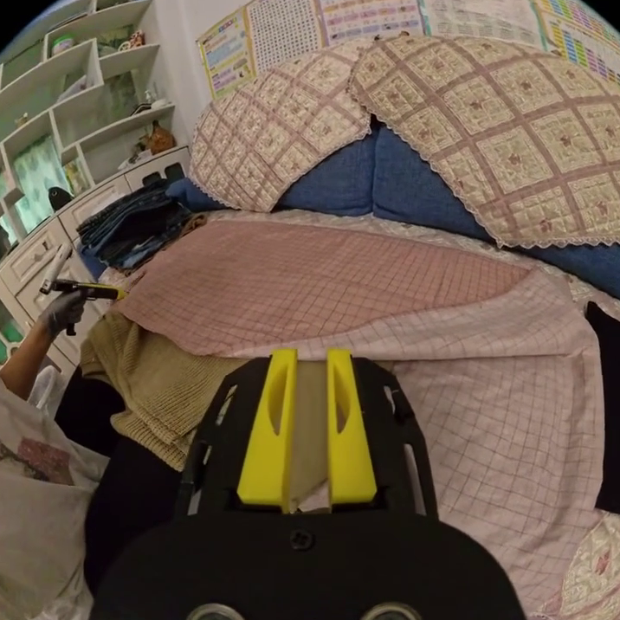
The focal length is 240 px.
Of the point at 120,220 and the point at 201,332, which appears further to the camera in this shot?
the point at 120,220

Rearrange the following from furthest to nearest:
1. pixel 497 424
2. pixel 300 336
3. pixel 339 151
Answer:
pixel 339 151
pixel 300 336
pixel 497 424

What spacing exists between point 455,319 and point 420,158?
0.40m

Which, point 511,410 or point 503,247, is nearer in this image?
point 511,410

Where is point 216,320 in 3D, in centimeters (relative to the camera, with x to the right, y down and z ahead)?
(-15.4, 1.5, 38.7)

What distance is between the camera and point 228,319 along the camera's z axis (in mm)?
386

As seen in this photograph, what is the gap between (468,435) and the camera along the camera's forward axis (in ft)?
0.66

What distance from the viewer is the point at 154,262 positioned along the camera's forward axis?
0.71 m

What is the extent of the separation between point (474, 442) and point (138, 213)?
1060 mm

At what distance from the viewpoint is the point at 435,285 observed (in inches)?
15.40

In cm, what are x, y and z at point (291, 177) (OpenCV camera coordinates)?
(-5.9, -41.1, 70.1)

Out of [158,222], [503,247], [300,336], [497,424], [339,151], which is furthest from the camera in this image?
[158,222]

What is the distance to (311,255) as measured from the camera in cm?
53.1

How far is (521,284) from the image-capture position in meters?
0.36

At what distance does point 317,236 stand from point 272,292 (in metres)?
0.23

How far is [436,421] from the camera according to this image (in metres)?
0.22

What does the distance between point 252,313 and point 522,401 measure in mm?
408

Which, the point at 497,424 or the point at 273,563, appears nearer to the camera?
the point at 273,563

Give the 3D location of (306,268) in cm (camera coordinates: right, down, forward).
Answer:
(-0.6, -8.6, 49.4)

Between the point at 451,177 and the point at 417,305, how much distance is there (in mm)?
334

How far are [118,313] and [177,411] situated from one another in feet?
1.08

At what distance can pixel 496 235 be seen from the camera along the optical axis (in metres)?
0.44

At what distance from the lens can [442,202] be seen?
49.0cm
